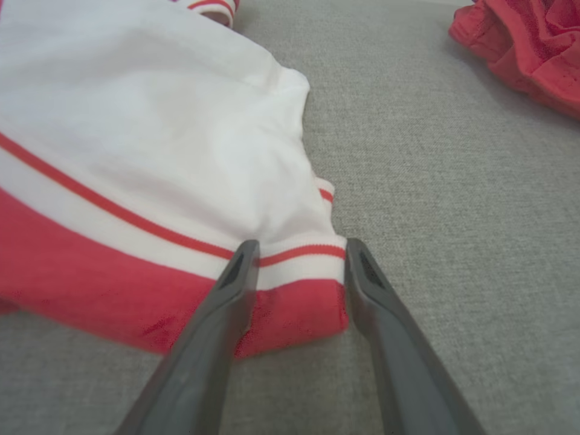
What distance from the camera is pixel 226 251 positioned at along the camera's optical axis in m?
0.11

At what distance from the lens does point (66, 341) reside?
0.287 ft

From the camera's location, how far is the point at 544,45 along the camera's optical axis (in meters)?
0.15

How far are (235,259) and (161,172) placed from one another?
0.05 metres

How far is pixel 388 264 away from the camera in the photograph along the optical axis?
0.343 feet

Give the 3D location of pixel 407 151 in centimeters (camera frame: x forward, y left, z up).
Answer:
(14.0, -5.6, 3.1)

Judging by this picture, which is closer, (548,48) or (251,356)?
(251,356)

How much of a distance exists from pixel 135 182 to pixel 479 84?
205 millimetres

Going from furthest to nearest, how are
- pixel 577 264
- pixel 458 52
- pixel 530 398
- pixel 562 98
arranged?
pixel 458 52 → pixel 562 98 → pixel 577 264 → pixel 530 398

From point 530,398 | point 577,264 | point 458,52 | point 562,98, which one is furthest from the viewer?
point 458,52

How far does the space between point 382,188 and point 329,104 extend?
0.06 meters

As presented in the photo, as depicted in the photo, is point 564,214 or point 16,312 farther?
point 564,214

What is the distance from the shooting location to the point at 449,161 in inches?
5.43

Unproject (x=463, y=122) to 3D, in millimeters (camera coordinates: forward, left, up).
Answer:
(158, -94, 52)

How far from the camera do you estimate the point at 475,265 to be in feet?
0.35

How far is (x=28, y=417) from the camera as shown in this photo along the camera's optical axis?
7.6cm

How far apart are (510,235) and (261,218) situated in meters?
0.10

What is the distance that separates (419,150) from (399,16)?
0.616 ft

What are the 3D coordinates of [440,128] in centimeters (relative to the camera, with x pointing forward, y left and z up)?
(15.3, -7.9, 4.7)

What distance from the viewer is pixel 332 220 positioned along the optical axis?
0.377 ft

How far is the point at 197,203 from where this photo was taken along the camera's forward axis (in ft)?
0.39

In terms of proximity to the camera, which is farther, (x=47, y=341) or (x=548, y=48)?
(x=548, y=48)
